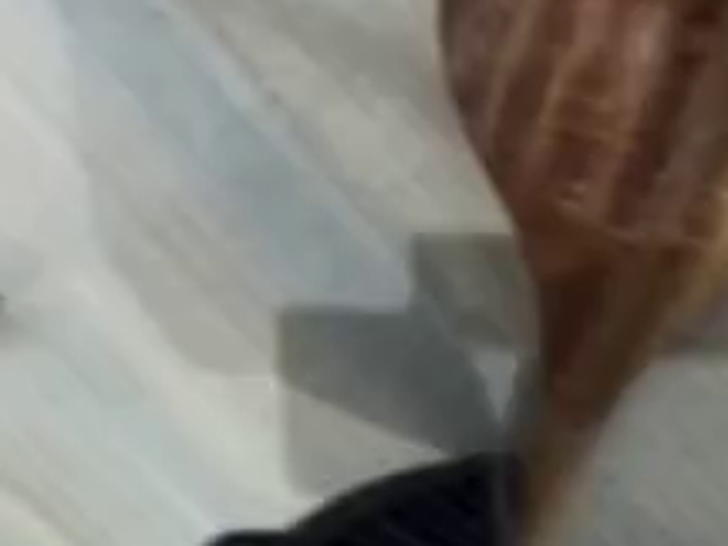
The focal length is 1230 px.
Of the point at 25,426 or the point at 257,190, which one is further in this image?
the point at 25,426

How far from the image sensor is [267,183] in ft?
0.603

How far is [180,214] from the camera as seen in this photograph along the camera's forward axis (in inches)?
7.38

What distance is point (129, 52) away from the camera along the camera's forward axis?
0.176 metres

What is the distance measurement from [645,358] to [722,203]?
0.090 ft

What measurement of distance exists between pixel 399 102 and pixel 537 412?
0.054 m

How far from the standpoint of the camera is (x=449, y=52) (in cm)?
16.1

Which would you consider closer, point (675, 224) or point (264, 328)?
point (675, 224)

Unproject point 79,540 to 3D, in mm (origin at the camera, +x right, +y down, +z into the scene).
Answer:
(-52, 49, 225)

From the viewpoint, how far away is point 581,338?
0.180 metres

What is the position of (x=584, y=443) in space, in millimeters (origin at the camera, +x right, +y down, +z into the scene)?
(36, 28, 197)

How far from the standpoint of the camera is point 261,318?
0.196m

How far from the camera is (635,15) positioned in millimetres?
158

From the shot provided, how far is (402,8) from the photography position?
0.551 feet

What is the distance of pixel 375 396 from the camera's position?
0.201m

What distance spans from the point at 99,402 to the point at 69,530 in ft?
0.103

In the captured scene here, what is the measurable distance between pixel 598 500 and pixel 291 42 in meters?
0.093

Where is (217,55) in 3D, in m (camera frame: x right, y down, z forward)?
(-0.020, -0.030, 0.175)

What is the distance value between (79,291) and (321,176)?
4.5 cm

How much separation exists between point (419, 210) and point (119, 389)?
0.200 ft
